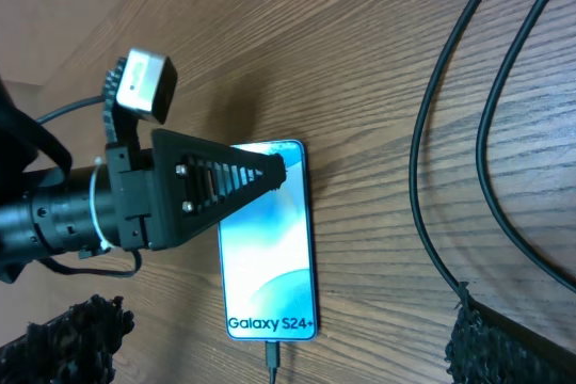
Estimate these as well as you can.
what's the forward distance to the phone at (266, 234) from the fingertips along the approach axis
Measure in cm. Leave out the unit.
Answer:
17.1
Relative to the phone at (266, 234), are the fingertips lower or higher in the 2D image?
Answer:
lower
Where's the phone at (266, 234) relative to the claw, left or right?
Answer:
left
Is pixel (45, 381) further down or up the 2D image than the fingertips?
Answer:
down
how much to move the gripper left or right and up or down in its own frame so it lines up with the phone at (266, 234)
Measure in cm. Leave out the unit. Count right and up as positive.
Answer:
(-2.1, -7.9)
